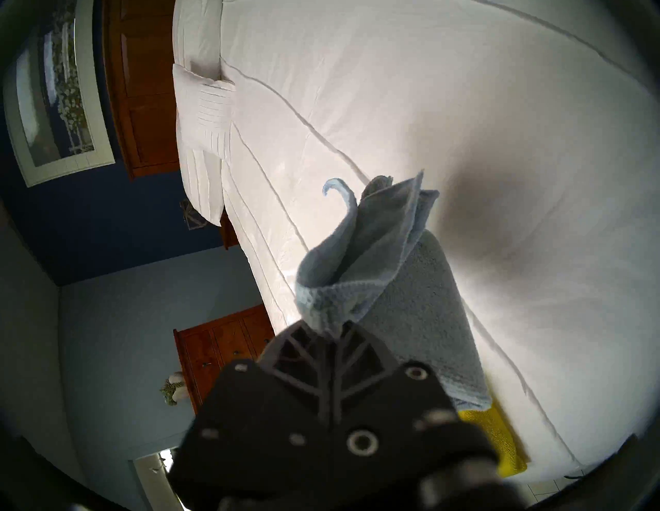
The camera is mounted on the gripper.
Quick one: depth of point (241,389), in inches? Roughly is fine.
3 inches.
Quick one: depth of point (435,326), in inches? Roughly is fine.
5 inches.
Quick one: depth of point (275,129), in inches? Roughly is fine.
22 inches.
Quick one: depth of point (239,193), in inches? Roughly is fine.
41 inches.
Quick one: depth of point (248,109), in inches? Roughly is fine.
28 inches.
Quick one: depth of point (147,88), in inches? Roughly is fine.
53 inches.
